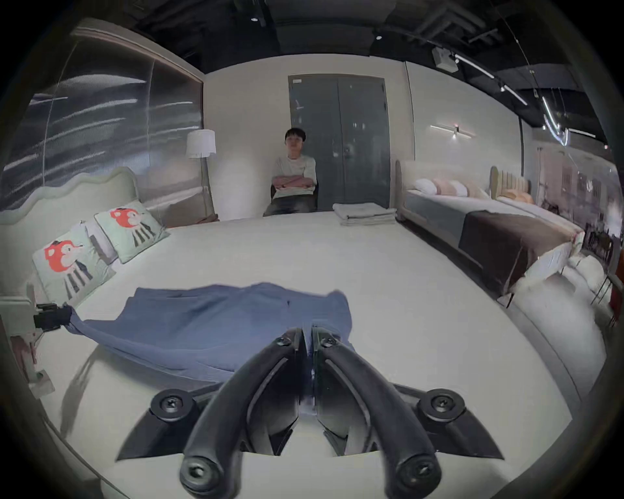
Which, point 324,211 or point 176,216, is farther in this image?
point 324,211

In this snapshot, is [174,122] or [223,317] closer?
[223,317]

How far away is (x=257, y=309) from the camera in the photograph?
0.345 metres

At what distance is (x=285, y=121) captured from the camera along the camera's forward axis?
2.171 metres

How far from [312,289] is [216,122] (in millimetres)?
2970

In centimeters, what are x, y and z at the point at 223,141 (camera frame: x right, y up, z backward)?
(-129.8, 159.8, -221.6)

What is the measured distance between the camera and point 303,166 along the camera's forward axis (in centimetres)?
161.3

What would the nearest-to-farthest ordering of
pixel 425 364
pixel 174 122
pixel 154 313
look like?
pixel 425 364
pixel 154 313
pixel 174 122

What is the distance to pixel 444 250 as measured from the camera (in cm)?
157.3

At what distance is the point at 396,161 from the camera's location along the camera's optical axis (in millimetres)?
2405

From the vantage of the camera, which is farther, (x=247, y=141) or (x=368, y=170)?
(x=368, y=170)

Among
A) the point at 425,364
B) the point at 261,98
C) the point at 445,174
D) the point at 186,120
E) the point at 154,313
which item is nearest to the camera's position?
the point at 425,364

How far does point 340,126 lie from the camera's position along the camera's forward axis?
7.325 feet

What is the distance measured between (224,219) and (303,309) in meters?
2.734

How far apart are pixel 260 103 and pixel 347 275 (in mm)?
2794

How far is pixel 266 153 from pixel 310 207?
1.492m

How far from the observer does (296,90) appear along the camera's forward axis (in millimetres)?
1981

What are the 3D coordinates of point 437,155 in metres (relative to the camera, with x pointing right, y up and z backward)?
(2.059, 1.554, -2.316)

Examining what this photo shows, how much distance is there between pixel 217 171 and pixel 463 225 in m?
3.103

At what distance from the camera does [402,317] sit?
0.324m

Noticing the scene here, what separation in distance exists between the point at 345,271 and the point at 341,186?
7.708 feet

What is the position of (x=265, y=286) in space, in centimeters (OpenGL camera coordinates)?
(-11.6, -8.8, -44.0)

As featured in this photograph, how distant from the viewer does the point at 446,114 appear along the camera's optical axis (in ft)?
6.543
